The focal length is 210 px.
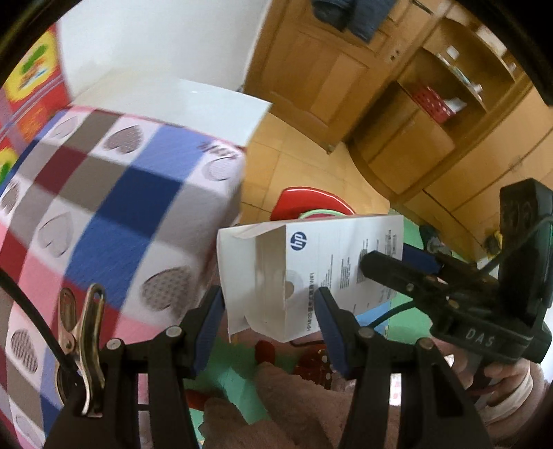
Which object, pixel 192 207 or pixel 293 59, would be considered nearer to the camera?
pixel 192 207

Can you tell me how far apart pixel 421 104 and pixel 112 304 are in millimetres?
1583

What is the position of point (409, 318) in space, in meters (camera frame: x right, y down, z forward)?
(0.897, 0.608, 1.111)

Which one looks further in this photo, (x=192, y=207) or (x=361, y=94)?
(x=361, y=94)

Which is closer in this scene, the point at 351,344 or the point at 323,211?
the point at 351,344

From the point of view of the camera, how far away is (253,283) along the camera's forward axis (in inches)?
4.93

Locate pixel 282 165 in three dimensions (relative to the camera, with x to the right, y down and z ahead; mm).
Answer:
(37, -378, 1318)

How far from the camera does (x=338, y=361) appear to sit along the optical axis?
0.070m

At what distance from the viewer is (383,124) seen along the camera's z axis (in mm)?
1214

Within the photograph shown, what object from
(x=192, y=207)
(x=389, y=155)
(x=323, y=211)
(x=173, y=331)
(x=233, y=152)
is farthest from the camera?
(x=389, y=155)

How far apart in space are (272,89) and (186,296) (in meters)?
1.641

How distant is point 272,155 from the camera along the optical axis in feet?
4.378

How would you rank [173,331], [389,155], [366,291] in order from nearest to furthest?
[173,331]
[366,291]
[389,155]

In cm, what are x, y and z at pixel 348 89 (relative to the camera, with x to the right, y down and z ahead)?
(46.2, -86.5, 109.9)

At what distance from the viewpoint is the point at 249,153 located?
1.280 m

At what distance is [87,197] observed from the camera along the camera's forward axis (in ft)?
0.533

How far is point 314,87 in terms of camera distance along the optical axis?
4.000 feet

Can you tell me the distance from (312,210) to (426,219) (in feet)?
4.513

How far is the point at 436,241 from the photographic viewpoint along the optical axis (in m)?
1.419

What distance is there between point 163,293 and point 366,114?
1763 mm

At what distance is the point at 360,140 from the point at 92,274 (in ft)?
5.694

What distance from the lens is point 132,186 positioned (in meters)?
0.187

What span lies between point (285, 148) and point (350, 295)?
138.5 cm
